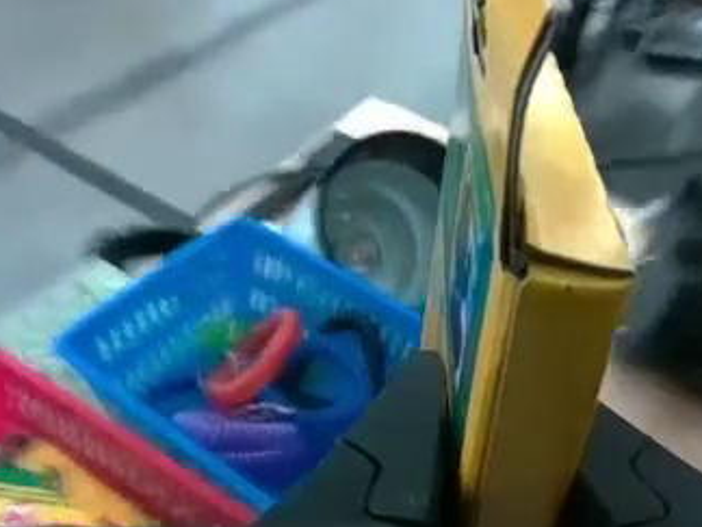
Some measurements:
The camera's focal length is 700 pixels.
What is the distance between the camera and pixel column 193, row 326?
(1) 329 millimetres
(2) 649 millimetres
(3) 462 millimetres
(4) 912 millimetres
1
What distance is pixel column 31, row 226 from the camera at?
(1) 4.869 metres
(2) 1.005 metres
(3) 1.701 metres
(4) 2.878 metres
3
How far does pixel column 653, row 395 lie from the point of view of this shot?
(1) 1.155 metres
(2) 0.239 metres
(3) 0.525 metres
3
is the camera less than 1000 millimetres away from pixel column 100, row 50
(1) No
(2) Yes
1
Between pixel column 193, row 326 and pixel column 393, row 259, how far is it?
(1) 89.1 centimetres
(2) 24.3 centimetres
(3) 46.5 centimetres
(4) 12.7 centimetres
4
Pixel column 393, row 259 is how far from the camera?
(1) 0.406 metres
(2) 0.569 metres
1
